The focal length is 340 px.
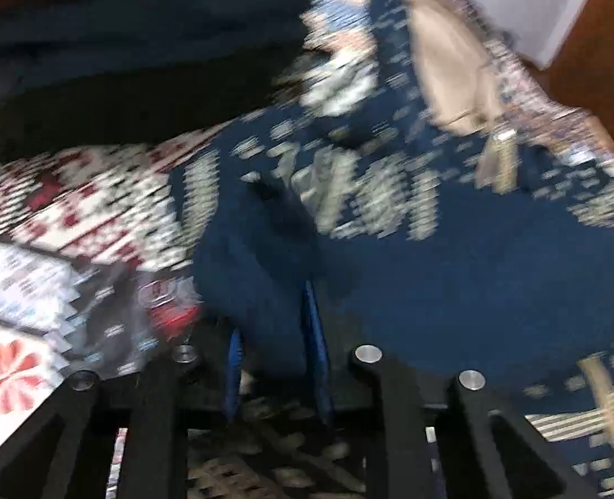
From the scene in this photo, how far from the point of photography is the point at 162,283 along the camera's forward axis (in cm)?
18.6

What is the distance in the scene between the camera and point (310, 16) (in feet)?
1.038

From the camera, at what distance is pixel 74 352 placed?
14.9 centimetres

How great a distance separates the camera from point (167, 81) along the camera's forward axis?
18.3cm

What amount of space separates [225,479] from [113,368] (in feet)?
0.276

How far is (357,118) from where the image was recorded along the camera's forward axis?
221 millimetres

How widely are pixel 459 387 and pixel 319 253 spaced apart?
0.116 m

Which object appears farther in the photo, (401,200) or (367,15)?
(367,15)

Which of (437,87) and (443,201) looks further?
(437,87)

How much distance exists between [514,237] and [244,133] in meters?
0.210

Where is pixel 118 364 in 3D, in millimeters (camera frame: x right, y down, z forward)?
(-99, 66, 157)

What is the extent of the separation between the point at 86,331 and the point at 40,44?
0.535 ft

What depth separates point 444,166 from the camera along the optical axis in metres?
0.255

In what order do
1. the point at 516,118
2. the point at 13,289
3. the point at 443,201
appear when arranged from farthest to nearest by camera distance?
the point at 516,118 > the point at 443,201 > the point at 13,289

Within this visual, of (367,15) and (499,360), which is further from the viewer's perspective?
(367,15)

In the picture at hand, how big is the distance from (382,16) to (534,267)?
278mm

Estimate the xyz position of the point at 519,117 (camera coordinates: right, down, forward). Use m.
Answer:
(0.289, -0.163, 0.367)

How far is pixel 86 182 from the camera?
191 millimetres

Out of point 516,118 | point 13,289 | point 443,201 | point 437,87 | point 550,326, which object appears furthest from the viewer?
point 516,118

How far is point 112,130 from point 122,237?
0.255 ft

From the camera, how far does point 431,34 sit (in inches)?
11.94

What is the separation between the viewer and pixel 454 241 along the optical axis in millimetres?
214

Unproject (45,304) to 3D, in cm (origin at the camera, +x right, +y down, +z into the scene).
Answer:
(-14.4, 3.7, 14.9)
